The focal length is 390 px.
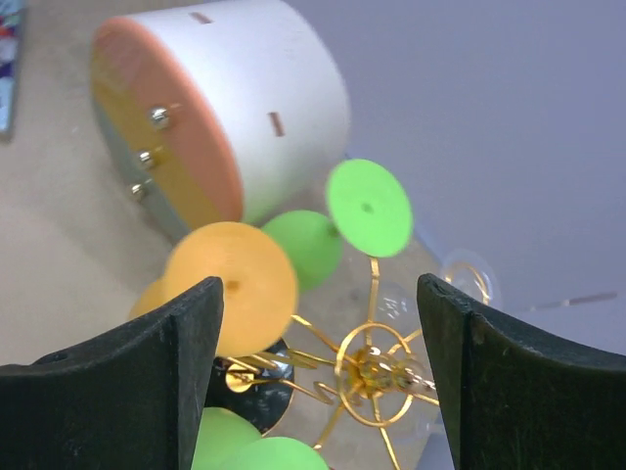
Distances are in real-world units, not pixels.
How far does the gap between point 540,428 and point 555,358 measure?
1.2 centimetres

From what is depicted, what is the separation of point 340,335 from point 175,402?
1.660ft

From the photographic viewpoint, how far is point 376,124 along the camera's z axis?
0.651 metres

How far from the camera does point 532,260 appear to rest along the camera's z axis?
65.8 cm

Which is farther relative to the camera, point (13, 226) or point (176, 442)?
point (13, 226)

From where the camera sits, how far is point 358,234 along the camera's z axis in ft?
0.872

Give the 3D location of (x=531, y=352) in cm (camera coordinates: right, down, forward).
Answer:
(4.1, 2.2, 7.3)

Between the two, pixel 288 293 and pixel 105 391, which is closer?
pixel 105 391

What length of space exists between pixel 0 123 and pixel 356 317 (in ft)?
1.727

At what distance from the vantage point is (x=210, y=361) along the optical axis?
135 mm

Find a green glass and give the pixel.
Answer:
(369, 208)

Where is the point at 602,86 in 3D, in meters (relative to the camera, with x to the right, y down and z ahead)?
(0.338, -0.183, 0.453)

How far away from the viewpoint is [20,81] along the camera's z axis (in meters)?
0.468

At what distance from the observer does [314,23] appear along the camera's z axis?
23.30 inches

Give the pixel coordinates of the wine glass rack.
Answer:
(370,364)

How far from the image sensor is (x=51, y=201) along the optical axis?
1.469 feet

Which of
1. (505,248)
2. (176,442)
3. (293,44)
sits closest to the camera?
(176,442)

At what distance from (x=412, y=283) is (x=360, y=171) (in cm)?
45.8

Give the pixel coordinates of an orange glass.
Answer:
(231, 284)

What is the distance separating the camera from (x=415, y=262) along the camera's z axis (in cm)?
72.0
